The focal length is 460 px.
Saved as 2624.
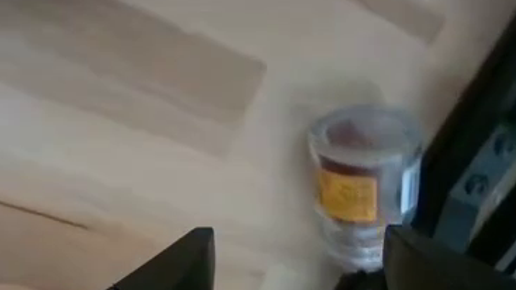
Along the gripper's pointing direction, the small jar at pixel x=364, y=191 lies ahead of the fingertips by 5.9 cm.
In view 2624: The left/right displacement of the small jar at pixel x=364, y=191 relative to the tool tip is 2.6 cm right.
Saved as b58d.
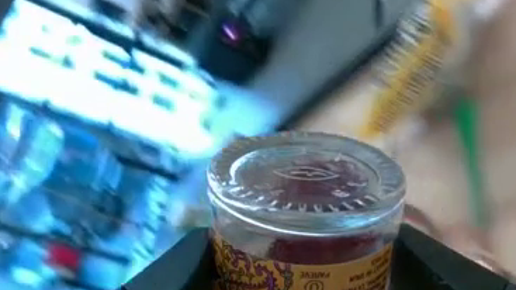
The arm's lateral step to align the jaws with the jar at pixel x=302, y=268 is 0.4 cm left.
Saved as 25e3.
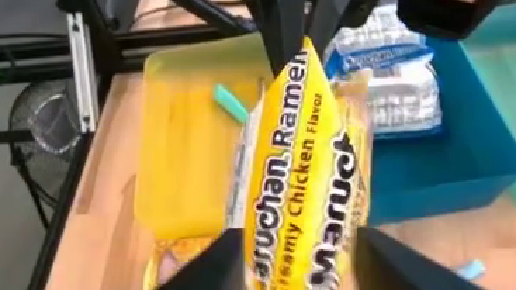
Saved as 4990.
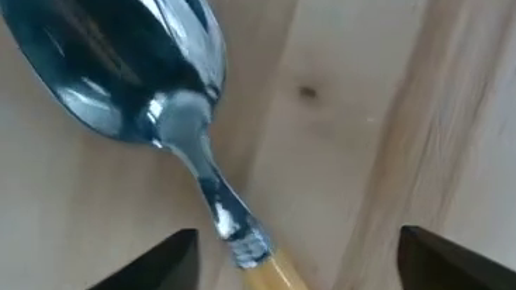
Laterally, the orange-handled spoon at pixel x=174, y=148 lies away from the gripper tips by 3.2 cm left.
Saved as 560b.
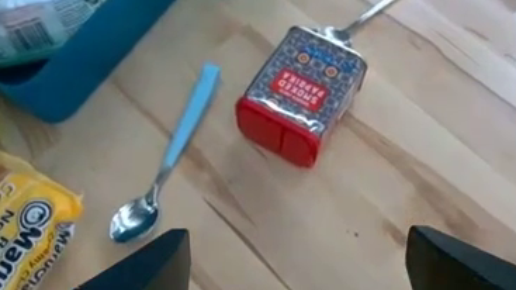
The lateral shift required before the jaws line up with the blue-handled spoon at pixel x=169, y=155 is 8.3 cm left.
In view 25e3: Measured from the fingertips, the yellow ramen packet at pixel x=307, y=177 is 3.1 cm away.
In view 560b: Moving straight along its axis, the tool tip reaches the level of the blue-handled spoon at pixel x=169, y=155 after 23.5 cm.
